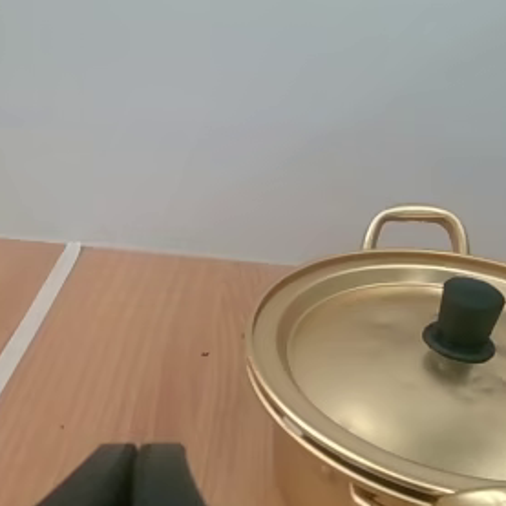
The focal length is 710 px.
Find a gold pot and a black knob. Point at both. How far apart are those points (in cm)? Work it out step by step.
Gold pot: at (468, 459), depth: about 23.3 cm
Black knob: at (466, 316), depth: about 26.8 cm
Gap across the image: about 4.8 cm
Depth gap = 26.8 - 23.3 = 3.5 cm
Straight-line distance = sqrt(gap across the image^2 + depth gap^2) = sqrt(4.8^2 + 3.5^2) = 5.9 cm
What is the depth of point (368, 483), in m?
0.226
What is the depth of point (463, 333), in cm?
27.2
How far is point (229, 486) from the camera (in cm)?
31.4
